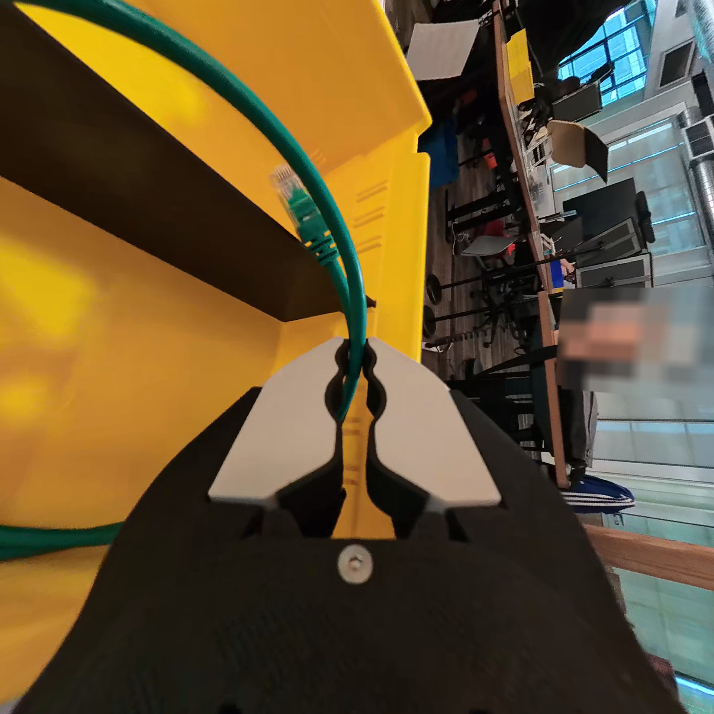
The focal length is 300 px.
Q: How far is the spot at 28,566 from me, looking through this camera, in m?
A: 0.109 metres
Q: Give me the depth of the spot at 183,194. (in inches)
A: 4.4 inches
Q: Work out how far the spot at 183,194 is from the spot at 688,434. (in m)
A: 6.848 metres
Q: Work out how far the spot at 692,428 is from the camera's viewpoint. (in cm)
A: 452.9 centimetres
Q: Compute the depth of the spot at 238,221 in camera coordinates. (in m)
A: 0.122 metres
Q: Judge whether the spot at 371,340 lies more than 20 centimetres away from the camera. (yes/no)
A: no
